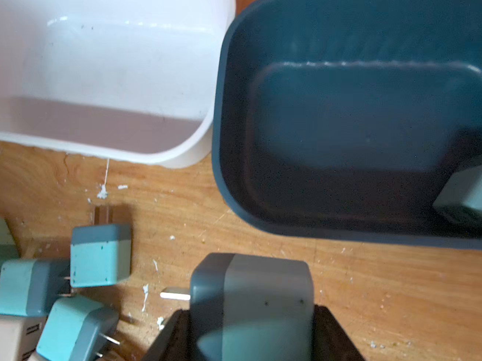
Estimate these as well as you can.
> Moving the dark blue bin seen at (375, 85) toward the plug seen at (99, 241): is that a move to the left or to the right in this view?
Left.
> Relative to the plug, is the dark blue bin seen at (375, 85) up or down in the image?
Up.
